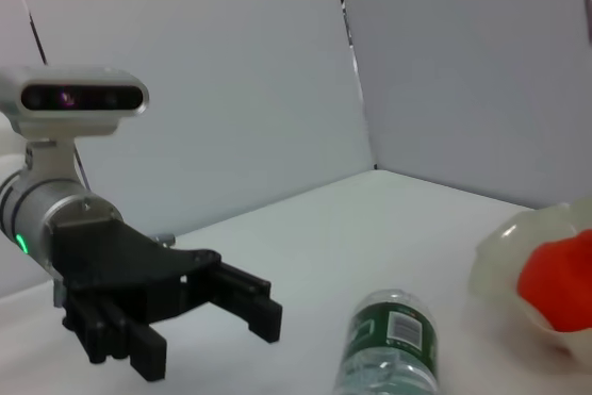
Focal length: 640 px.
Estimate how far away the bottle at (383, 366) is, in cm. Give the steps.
Real size ≈ 5.6 cm
Edges: (340, 366), (437, 366)
Apparent size = 437 - 340 = 97 px
Depth = focal length * real size / apparent size = 640 * 5.6 / 97 = 36.9 cm
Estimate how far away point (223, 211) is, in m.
0.903
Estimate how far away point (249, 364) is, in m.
0.511
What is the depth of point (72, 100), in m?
0.389
